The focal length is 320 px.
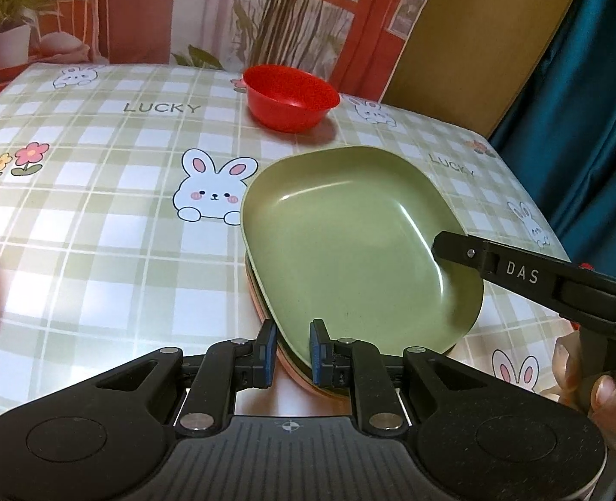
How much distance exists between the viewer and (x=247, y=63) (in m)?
0.46

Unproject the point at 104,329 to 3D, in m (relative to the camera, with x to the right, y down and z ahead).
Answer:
(-0.124, 0.049, 0.165)

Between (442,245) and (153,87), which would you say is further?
(153,87)

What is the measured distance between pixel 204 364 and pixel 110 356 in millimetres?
119

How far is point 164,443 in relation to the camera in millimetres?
48

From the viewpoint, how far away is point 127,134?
0.27m

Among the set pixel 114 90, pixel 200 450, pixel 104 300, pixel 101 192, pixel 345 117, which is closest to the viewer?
pixel 200 450

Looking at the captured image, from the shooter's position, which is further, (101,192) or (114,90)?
(114,90)

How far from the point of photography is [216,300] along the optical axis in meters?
0.20

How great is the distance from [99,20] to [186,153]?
1.082ft

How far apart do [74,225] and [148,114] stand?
0.17m

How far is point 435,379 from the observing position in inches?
2.85

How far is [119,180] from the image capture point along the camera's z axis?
0.775 feet

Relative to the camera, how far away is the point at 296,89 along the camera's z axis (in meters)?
0.37

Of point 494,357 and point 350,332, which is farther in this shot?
point 494,357

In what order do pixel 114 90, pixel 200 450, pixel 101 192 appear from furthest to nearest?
pixel 114 90 > pixel 101 192 > pixel 200 450

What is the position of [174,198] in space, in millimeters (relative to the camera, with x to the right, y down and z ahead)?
(-108, -42, 244)

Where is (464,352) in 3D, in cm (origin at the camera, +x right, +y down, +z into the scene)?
(13.7, 8.9, 24.8)

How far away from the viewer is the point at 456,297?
0.20 m

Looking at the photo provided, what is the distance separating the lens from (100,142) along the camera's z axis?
254 mm

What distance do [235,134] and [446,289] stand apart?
252 millimetres

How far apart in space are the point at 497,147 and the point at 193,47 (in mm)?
653

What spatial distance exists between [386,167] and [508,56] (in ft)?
1.65
